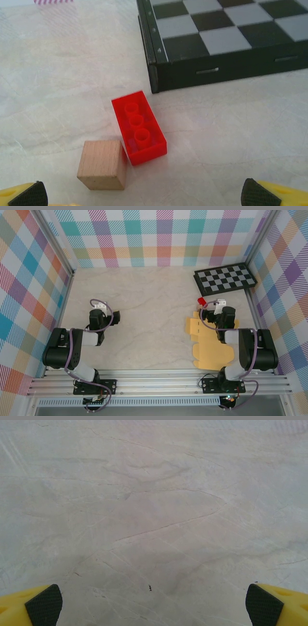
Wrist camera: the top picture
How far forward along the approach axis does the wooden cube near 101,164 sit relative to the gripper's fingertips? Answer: 4.8 cm.
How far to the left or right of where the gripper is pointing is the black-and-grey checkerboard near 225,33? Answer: Right: 8.6 cm.
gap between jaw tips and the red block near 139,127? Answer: 8.0 cm.
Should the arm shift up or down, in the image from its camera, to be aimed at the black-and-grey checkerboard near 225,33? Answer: Up.
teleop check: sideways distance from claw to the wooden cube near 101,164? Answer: Left: 3.0 cm.
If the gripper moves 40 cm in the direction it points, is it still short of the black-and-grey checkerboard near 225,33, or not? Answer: No.
